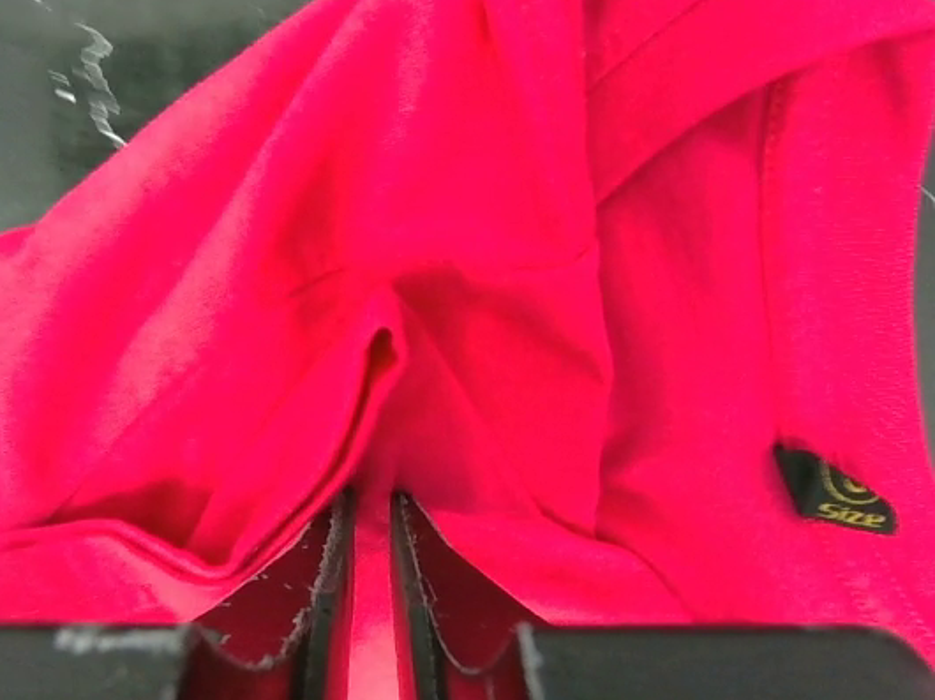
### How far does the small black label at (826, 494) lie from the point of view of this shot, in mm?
133

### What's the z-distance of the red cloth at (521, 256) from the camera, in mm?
129

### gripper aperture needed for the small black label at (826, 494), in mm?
10

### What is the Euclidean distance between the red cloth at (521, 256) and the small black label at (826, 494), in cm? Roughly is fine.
8

